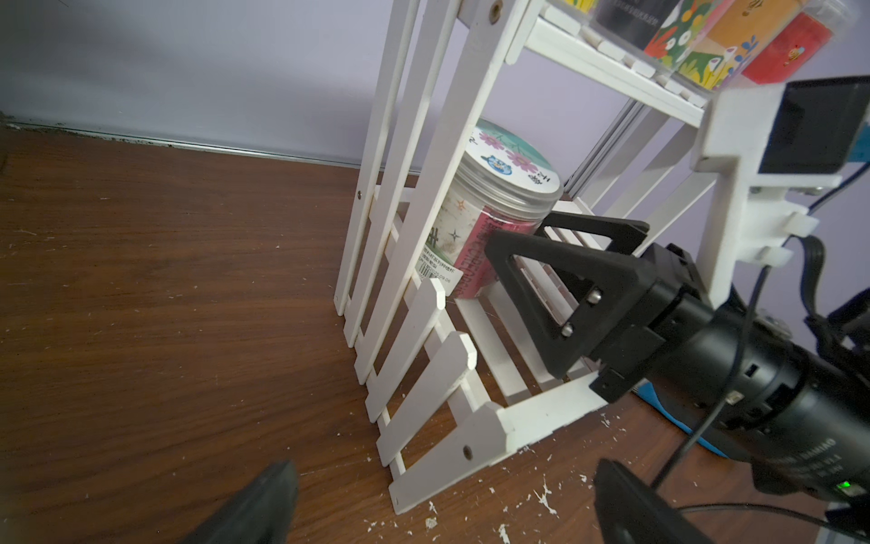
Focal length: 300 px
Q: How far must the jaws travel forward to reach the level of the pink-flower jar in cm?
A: 11.5
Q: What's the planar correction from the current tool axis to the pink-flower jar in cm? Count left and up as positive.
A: -3.9, 6.1
